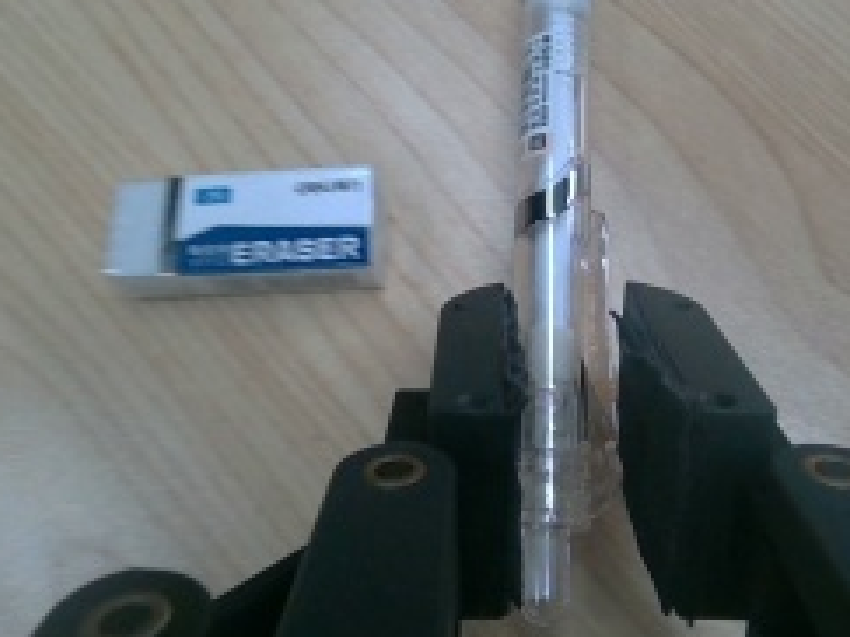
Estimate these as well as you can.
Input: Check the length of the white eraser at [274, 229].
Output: My estimate is 4.3 centimeters.
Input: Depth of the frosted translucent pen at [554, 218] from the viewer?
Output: Somewhere near 10.0 centimeters.
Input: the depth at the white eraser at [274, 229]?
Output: Roughly 12.0 centimeters.
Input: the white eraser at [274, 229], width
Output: I'd put it at 1.9 centimeters.
